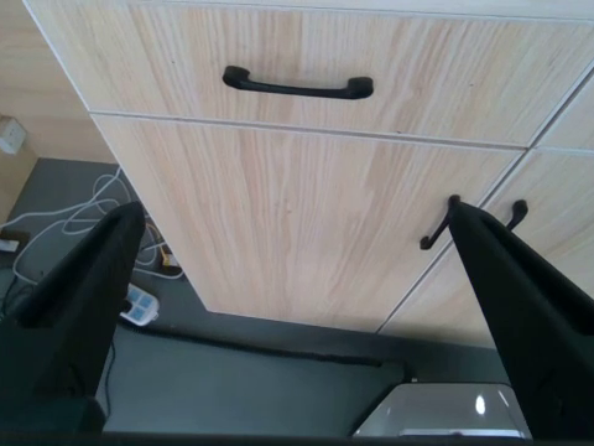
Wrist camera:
Measured from the camera, the closer of the cabinet drawers @ column 345, row 186 and the point at column 99, row 88 is the point at column 99, row 88.
The camera is separated from the point at column 188, row 222 by 23 inches.
The depth of the point at column 11, row 172 is 44 inches.
The point at column 308, row 322 sits deeper in the scene than the point at column 243, row 103, by 24 inches.
From the viewpoint of this photo, the point at column 566, row 21 is 11 inches away.
The camera is separated from the point at column 303, row 213 by 21 inches.
